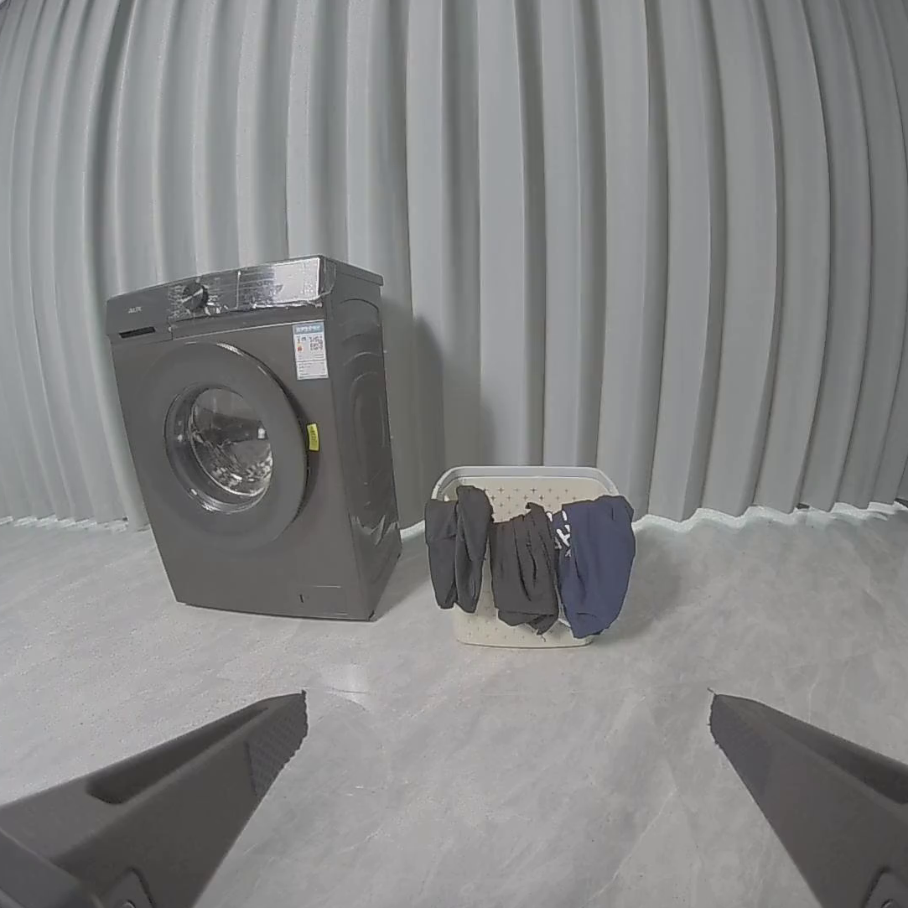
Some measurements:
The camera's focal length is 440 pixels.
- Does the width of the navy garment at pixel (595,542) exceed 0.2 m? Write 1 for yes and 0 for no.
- 0
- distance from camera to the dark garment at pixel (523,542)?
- About 0.796 m.
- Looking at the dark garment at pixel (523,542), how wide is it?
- About 0.116 m.
